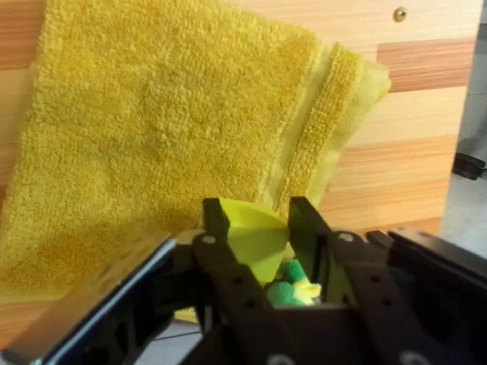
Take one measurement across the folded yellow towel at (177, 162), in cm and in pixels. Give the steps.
Actual span ≈ 16.8 cm
Endpoints: (23, 130), (323, 193)
Apparent span = √((323 - 23)² + (193 - 130)²) = 307 px
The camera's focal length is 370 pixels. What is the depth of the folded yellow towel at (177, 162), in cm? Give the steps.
Depth = focal length × actual span / apparent span = 370 × 16.8 / 307 = 20.2 cm
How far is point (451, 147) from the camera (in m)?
0.241
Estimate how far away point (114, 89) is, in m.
0.179
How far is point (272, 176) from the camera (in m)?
0.213
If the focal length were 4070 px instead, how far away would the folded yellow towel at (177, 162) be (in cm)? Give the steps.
Depth = focal length × actual span / apparent span = 4070 × 16.8 / 307 = 222.7 cm
